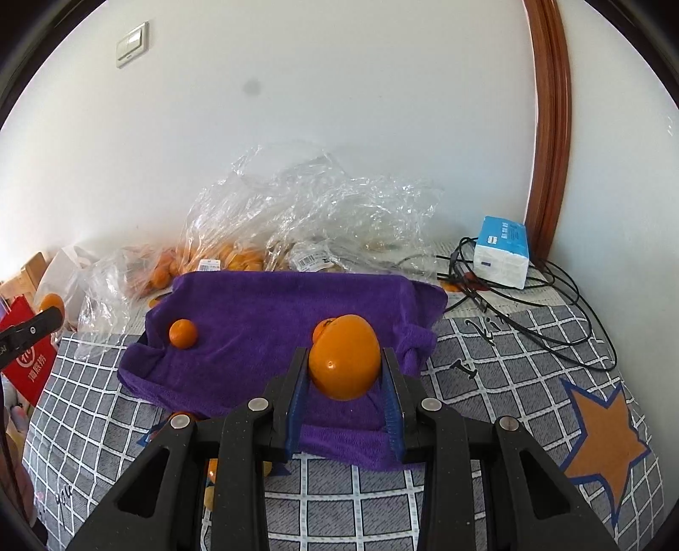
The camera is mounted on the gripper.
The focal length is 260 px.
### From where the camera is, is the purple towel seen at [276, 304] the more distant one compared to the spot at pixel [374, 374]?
yes

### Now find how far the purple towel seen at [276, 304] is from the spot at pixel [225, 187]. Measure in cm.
21.0

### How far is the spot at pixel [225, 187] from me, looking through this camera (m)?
0.365

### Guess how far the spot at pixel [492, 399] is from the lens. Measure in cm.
20.3

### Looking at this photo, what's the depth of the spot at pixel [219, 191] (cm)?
36.7

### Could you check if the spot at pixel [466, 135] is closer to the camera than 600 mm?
yes

